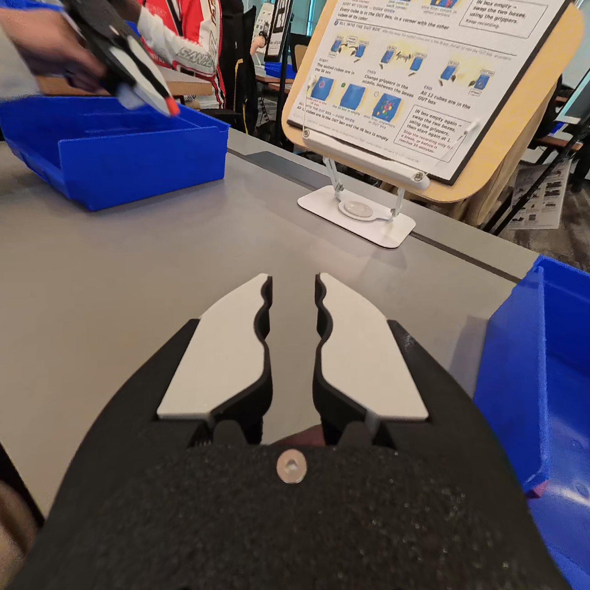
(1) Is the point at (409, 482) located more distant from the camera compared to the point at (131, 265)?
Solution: no
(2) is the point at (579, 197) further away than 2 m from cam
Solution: yes
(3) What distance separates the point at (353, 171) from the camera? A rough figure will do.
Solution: ~2.63 m
